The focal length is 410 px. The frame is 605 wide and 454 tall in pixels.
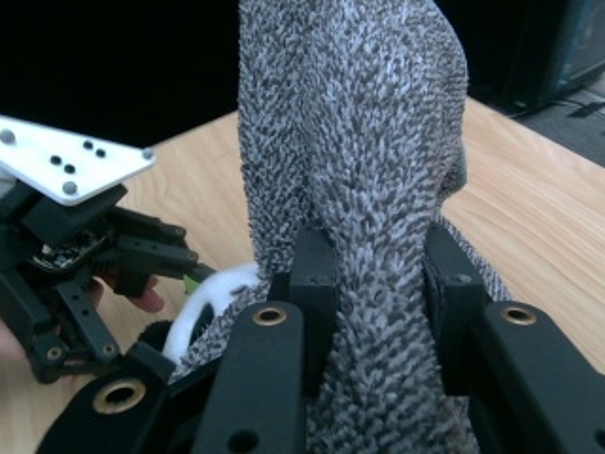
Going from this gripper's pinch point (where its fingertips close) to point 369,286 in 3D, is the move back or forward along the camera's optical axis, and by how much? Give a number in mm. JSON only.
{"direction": "back", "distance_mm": 33}

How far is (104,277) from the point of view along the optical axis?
0.878ft

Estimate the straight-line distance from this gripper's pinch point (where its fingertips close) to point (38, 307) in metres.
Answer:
0.17

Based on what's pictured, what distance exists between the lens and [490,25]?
53.93 inches

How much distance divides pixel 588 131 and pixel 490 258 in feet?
4.64

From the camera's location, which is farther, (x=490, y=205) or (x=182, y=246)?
(x=490, y=205)

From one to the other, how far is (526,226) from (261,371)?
1.125ft

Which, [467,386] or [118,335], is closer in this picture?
[467,386]

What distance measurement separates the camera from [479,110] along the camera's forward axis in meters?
0.46

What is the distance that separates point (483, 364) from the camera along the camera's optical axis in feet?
0.22

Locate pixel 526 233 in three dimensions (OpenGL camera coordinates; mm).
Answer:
(190, -6, -332)

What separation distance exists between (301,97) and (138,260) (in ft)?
0.64

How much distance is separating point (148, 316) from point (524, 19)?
1.47m

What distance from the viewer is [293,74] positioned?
96 mm

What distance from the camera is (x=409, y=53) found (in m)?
0.08

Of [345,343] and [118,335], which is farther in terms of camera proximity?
[118,335]

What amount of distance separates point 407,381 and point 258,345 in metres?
0.03

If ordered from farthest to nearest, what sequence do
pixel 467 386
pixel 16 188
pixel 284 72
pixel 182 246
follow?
pixel 182 246, pixel 16 188, pixel 284 72, pixel 467 386

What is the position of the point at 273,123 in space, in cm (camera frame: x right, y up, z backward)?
(-0.7, 2.5, -10.0)

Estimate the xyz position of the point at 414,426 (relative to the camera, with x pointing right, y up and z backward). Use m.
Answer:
(0.020, -0.036, -0.072)

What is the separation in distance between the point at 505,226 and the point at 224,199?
26.3 cm

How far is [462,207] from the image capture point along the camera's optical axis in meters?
0.36

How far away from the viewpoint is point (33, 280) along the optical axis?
0.22m

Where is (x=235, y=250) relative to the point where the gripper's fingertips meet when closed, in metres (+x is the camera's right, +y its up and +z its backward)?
(-0.076, -0.014, -0.256)

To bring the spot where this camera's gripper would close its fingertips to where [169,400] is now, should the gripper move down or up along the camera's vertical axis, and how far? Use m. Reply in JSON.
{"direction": "down", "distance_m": 0.019}

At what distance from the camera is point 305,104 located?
0.09 metres

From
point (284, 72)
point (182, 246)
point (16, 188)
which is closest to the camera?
point (284, 72)
